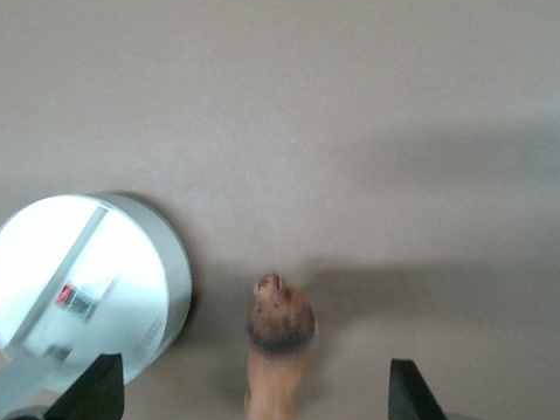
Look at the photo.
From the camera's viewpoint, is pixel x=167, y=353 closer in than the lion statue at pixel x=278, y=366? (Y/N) N
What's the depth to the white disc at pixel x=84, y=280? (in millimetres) around 270 mm
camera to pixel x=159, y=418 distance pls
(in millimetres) around 298 mm
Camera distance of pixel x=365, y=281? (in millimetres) around 268 mm
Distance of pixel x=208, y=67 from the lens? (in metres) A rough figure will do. around 0.27 m
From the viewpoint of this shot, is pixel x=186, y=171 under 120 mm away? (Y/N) N
